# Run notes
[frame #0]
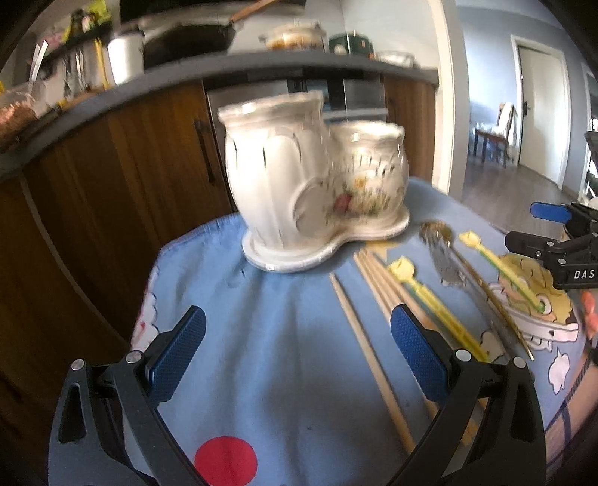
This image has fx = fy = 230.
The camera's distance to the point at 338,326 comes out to 16.2 cm.
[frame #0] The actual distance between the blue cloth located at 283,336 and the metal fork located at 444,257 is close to 17.8 cm.
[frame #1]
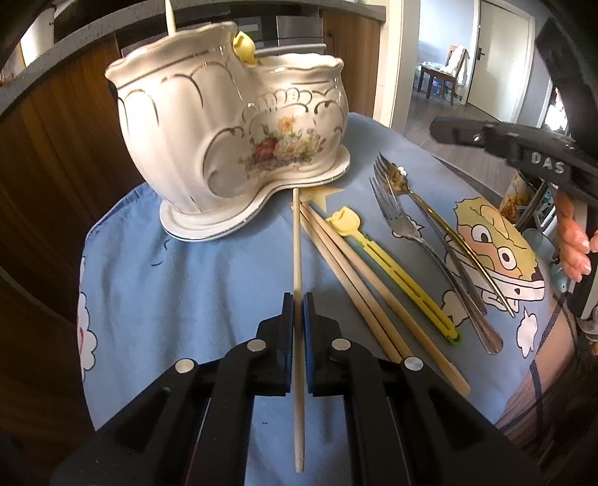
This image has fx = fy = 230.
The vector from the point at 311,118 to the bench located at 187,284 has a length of 14.6 cm.
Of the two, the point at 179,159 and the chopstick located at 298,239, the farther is the chopstick located at 298,239.
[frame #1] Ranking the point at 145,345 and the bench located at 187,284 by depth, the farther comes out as the bench located at 187,284.
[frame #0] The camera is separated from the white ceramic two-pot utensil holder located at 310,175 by 15.6 cm.
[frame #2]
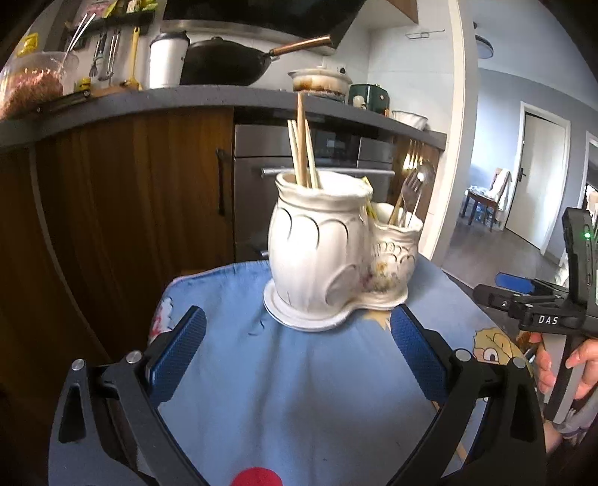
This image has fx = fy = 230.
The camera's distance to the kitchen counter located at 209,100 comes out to 35.7 cm.
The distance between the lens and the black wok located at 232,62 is 47.7 cm.
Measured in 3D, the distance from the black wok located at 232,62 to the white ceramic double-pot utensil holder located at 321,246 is 63.0 cm.
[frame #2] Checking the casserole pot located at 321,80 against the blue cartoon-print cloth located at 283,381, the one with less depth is the blue cartoon-print cloth.
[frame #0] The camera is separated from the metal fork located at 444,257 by 20.4 cm.
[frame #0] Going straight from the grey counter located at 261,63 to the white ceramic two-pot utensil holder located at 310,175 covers 42.6 cm.
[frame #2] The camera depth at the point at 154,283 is 48.0 cm.
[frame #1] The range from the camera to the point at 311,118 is 13.9 cm.
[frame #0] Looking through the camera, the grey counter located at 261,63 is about 38.3 cm away.
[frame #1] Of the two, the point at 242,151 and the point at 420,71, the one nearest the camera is the point at 242,151.
